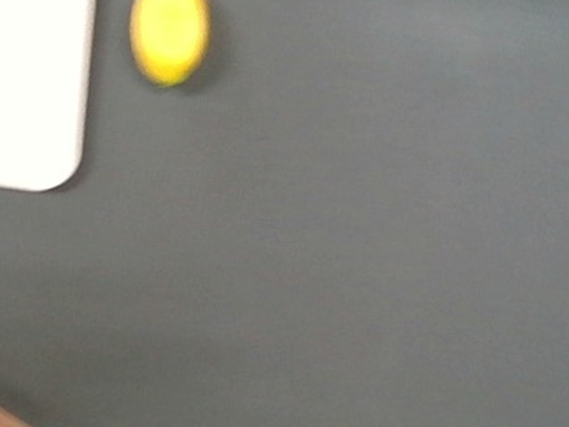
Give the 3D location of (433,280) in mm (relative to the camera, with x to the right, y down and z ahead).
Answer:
(135, 62, 613)

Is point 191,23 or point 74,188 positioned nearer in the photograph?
point 191,23

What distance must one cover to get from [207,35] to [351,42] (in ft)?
0.401

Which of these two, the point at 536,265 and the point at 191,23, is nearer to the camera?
the point at 191,23

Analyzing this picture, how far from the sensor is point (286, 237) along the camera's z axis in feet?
1.988

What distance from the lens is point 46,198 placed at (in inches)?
23.61

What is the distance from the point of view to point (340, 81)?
1.915 ft

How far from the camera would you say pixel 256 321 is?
61.9 centimetres

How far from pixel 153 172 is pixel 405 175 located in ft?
0.729

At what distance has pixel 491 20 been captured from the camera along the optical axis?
0.575m

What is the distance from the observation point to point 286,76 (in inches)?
22.95

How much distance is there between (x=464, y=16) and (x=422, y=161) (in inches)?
5.03

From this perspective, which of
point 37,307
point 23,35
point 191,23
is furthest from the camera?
point 37,307

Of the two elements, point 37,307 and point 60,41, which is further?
point 37,307

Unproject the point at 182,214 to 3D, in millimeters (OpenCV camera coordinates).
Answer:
(-90, 1, 602)

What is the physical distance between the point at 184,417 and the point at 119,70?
0.324m

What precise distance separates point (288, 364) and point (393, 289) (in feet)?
0.394

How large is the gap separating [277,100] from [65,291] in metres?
0.258

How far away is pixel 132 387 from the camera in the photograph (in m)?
0.630

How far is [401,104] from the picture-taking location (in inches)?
23.11

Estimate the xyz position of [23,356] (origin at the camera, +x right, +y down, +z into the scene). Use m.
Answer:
(-0.243, 0.133, 0.624)

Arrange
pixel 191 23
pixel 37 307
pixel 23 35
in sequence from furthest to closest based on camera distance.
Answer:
pixel 37 307
pixel 23 35
pixel 191 23

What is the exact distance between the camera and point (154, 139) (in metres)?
0.591
